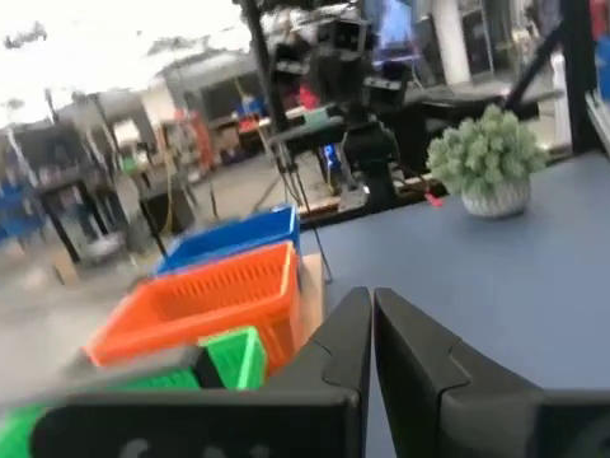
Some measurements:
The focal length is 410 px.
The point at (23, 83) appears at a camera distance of 361.0 centimetres.
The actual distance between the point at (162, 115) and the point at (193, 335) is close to 373.7 centimetres.
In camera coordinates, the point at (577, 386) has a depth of 23.1 centimetres.
